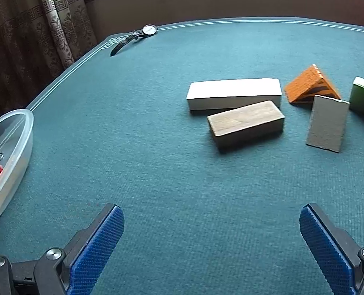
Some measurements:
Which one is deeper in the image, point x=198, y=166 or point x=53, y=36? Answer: point x=53, y=36
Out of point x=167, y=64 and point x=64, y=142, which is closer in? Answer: point x=64, y=142
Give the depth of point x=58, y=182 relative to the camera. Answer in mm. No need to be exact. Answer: about 207 millimeters
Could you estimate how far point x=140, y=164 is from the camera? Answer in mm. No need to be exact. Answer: about 195 millimeters
